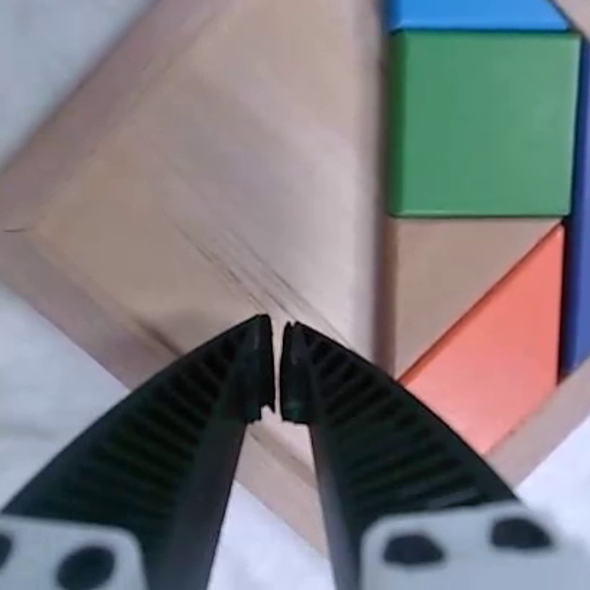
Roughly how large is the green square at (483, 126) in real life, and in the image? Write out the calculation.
True size: about 3.5 cm
Endpoints: (482, 215), (486, 32)
Apparent size = sqrt((486 - 482)^2 + (215 - 32)^2) = 183 px
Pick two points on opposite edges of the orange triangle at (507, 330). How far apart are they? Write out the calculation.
True size: about 2.3 cm
Endpoints: (479, 302), (556, 380)
Apparent size = sqrt((556 - 479)^2 + (380 - 302)^2) = 110 px
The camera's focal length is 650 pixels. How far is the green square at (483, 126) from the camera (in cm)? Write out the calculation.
Distance = focal length * true size / apparent size = 650 * 3.5 / 183 = 12.4 cm
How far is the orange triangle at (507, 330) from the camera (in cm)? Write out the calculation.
Distance = focal length * true size / apparent size = 650 * 2.3 / 110 = 13.6 cm
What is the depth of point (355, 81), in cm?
13.0
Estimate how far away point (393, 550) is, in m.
0.07
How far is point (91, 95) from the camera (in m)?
0.12
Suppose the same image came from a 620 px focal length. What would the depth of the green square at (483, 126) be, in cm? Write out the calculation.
Distance = focal length * true size / apparent size = 620 * 3.5 / 183 = 11.9 cm
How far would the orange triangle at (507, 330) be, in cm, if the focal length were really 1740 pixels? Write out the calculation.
Distance = focal length * true size / apparent size = 1740 * 2.3 / 110 = 36.4 cm
